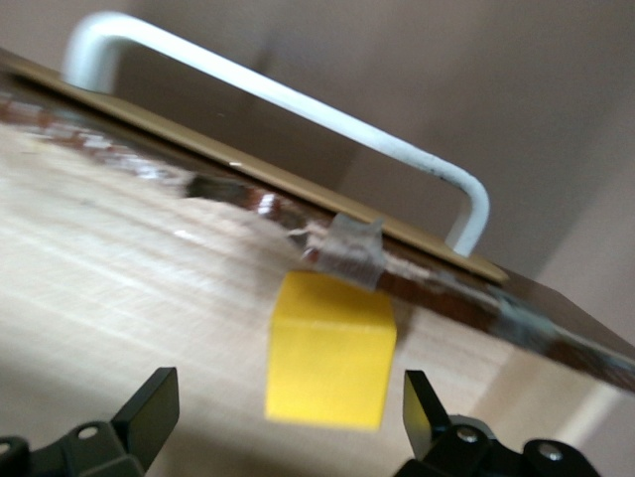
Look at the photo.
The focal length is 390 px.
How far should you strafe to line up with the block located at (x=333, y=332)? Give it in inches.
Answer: Right 0.7in.
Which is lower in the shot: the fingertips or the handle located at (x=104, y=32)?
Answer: The fingertips.
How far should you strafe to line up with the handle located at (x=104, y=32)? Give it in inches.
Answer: Left 2.5in.
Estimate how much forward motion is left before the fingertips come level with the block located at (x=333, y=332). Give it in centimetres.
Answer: 0.5cm.
